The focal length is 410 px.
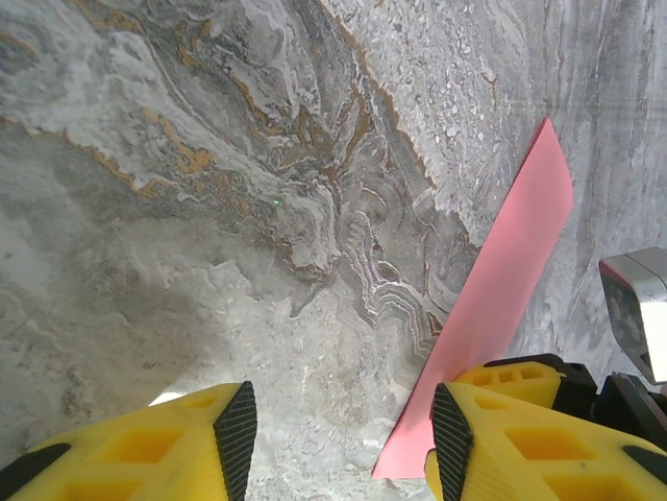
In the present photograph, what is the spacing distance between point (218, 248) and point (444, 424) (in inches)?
2.47

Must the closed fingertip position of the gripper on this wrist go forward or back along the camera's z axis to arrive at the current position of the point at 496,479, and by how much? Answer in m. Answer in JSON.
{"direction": "back", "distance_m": 0.033}

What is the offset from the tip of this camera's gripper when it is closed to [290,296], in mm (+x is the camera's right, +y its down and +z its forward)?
(-15, -22, 21)

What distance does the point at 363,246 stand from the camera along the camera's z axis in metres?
0.130

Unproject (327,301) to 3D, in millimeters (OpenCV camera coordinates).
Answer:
(-3, 15, 125)

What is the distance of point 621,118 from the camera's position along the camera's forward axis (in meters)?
0.307

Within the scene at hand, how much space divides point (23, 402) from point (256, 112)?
0.072 meters

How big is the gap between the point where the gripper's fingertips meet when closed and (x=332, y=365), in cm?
4.4

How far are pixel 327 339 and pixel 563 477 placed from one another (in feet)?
0.269

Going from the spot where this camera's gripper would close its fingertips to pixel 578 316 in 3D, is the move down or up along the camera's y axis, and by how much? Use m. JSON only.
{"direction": "down", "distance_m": 0.029}

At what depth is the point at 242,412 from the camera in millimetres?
84

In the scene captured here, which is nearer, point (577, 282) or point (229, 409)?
point (229, 409)

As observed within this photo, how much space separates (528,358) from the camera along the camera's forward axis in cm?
21.3

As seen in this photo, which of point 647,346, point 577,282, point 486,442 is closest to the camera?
point 486,442

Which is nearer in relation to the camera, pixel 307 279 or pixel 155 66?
pixel 155 66

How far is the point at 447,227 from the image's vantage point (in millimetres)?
165

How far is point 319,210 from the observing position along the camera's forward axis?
11.2 centimetres

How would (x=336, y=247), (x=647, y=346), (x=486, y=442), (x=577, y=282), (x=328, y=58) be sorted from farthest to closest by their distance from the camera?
(x=577, y=282), (x=647, y=346), (x=336, y=247), (x=328, y=58), (x=486, y=442)

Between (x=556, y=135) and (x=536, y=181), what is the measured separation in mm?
28

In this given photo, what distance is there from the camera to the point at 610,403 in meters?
0.182

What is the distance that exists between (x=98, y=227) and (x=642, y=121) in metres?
0.436

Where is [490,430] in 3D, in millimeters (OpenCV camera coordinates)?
(25, 30, 67)

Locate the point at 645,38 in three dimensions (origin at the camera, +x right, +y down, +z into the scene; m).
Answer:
(0.220, -0.153, 0.291)

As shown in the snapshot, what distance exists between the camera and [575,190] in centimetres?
27.5

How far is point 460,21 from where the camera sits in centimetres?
13.3

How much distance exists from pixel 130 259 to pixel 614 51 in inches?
11.86

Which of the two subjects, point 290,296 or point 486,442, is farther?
point 290,296
